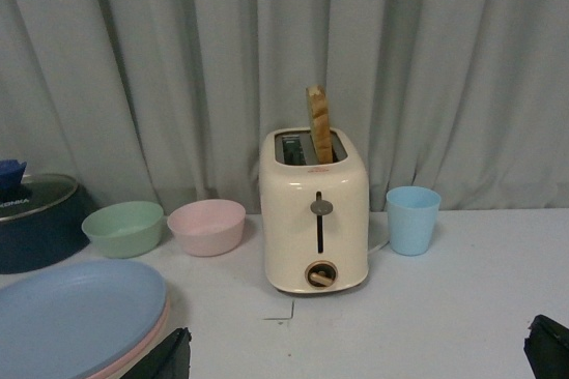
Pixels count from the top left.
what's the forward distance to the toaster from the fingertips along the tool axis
32.3cm
